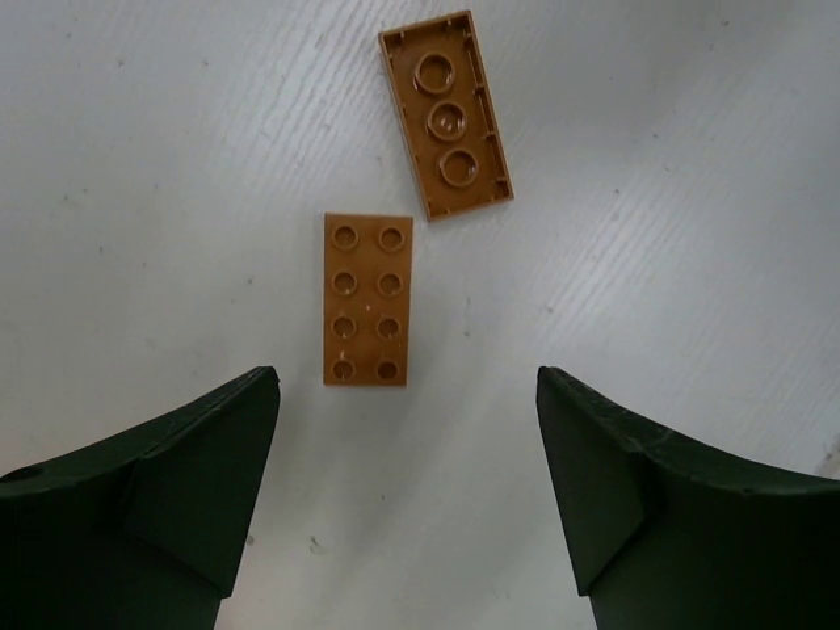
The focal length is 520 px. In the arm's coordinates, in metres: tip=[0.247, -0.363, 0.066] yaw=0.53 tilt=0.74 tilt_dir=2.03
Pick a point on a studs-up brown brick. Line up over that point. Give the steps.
Studs-up brown brick: pixel (365, 248)
Spot straight below the gripper: (400, 349)
Error right in the picture ≈ -0.012 m
Error up in the picture ≈ 0.036 m
Picture right, in the arm's axes = (cos(yaw), sin(yaw)) = (cos(0.53), sin(0.53)) = (0.863, 0.506)
Picture up, in the arm's axes = (-sin(yaw), cos(yaw)) = (-0.506, 0.863)
Move = error right × picture right + error up × picture up = -0.012 × (0.863, 0.506) + 0.036 × (-0.506, 0.863) = (-0.029, 0.025) m
New position = tip + move = (0.247, -0.363) + (-0.029, 0.025) = (0.218, -0.338) m
Length of the move = √((-0.029)² + 0.025²) = 0.038 m
Lined up already (within 0.02 m)? 0.038 ≥ 0.02, so no
